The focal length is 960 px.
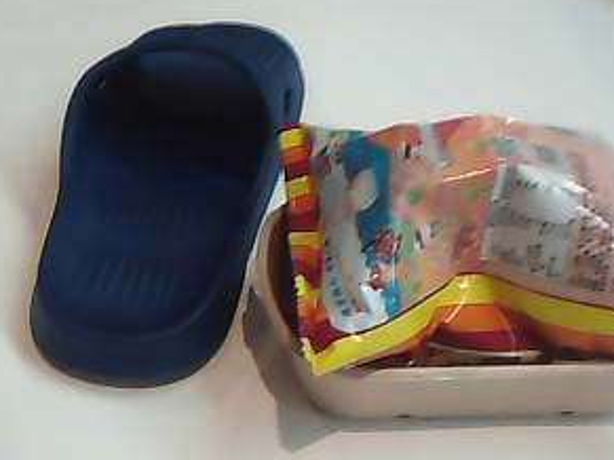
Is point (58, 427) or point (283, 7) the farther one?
point (283, 7)

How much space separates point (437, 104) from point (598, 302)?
26.5 centimetres

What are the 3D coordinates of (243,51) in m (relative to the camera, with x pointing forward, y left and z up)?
(0.483, 0.032, 0.089)

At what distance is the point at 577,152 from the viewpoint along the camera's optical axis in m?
0.37

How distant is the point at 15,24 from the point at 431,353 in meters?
0.40

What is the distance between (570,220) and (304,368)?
0.386 ft

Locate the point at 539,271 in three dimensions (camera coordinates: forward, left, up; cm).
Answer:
(35.9, -8.6, -1.5)

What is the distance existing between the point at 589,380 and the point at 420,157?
11.5cm

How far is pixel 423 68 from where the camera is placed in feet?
2.08

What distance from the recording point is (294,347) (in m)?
0.36

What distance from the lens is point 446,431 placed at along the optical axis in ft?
1.32

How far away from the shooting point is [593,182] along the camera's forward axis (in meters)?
0.36

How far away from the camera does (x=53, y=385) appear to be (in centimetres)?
40.0

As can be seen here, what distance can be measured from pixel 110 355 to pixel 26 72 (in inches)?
10.24

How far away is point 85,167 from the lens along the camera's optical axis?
468 millimetres

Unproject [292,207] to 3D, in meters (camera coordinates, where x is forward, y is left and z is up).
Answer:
(0.398, 0.006, 0.009)

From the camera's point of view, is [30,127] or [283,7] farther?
[283,7]

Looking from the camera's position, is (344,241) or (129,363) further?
(129,363)

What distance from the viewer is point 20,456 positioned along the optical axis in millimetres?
371

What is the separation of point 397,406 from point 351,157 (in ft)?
0.34

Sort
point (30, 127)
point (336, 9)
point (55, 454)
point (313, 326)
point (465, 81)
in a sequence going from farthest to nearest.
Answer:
point (336, 9), point (465, 81), point (30, 127), point (55, 454), point (313, 326)

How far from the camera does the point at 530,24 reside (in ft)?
2.27

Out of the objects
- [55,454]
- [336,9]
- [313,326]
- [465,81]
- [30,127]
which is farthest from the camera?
[336,9]
